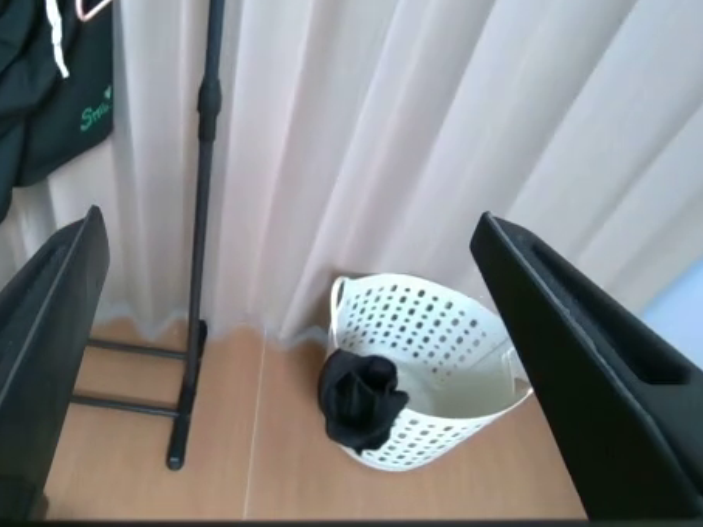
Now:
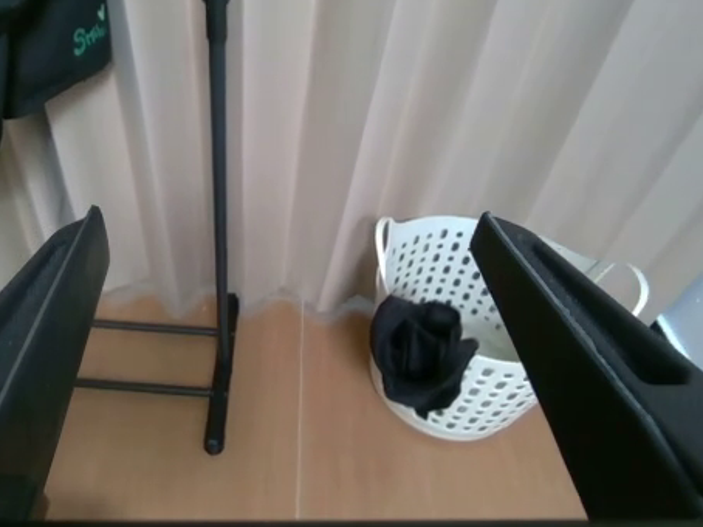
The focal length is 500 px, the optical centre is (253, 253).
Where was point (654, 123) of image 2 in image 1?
[572, 221]
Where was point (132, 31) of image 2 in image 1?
[130, 107]
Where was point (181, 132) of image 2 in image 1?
[167, 185]
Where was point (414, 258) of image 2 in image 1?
[366, 306]
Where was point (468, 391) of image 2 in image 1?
[397, 435]
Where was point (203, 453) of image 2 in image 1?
[165, 468]
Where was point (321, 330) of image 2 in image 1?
[280, 356]
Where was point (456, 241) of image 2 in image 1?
[404, 294]
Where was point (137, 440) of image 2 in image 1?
[106, 454]
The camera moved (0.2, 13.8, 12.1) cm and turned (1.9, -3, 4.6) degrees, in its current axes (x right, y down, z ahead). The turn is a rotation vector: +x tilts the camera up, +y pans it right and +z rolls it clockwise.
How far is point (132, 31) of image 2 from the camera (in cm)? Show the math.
Same point in image 1: (130, 107)
Lens distortion: small
Corrected for the turn = (130, 107) rotated by (-1.9, 3, -4.6) degrees = (148, 135)
Shift in y = 135 - 31 = 104 px
Pixels from centre = 135 - 253 = -118 px
Depth = (focal length × move down - pixels from centre × move ahead) / shift = (500 × 13.8 - (-118) × 12.1) / 104 = (6900 - (-1427.8)) / 104 = 8327.8 / 104 = 80.1 cm
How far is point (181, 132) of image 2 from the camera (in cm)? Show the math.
Same point in image 1: (167, 185)
Lens distortion: small
Corrected for the turn = (167, 185) rotated by (-1.9, 3, -4.6) degrees = (190, 208)
Shift in y = 208 - 132 = 76 px
Pixels from centre = 208 - 253 = -45 px
Depth = (focal length × move down - pixels from centre × move ahead) / shift = (500 × 13.8 - (-45) × 12.1) / 76 = (6900 - (-544.5)) / 76 = 7444.5 / 76 = 98.0 cm
